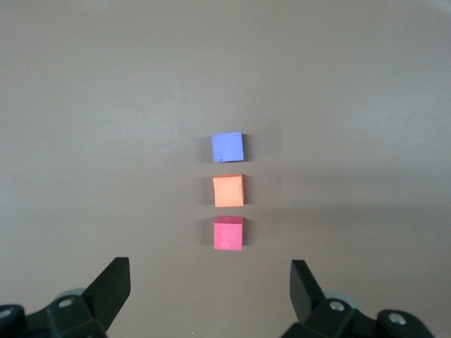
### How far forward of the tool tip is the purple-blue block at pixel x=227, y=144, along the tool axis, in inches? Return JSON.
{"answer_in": 16.1}

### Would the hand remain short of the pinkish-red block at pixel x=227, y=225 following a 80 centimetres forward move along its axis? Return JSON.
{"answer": false}

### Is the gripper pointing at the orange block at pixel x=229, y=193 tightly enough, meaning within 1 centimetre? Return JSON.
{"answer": false}

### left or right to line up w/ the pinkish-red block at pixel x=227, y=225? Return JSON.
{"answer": "right"}

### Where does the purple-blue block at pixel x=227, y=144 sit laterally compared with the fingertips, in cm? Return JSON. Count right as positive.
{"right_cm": 1.0}

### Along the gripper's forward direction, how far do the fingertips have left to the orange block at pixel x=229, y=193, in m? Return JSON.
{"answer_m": 0.412}

